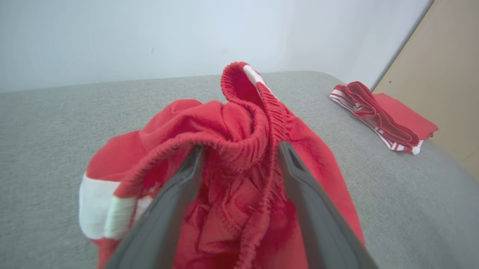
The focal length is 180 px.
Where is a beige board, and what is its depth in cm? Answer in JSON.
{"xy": [429, 79], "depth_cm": 88.2}
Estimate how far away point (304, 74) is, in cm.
48.8
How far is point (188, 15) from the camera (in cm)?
40.4
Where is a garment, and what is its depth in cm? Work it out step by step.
Location: (403, 129)
Opposite edges: (335, 86), (422, 143)
Span in the image = √((422 − 335)² + (143 − 86)²) = 104 px
Real span ≈ 17.0 cm
Distance = focal length × real span ÷ span in the image = 180 × 17.0 ÷ 104 = 29.4 cm
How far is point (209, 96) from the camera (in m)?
0.280
